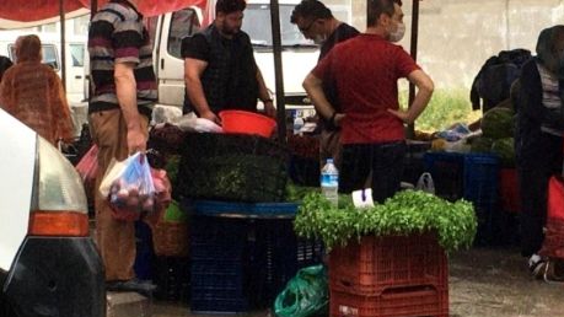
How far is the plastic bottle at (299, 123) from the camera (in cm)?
1568.8
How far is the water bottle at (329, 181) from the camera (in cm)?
920.3
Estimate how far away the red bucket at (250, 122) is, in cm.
976.6
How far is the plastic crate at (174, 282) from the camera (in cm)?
1026.6
